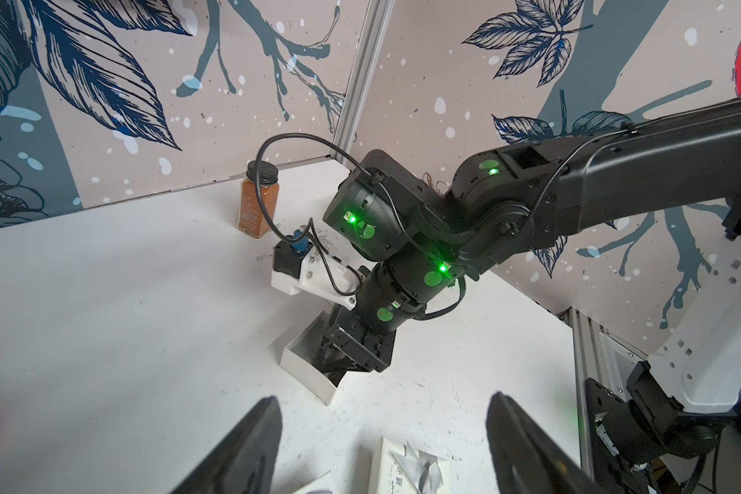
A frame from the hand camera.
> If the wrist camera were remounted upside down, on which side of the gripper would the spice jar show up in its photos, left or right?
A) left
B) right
B)
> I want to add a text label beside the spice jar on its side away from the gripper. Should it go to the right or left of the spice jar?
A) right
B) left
B)
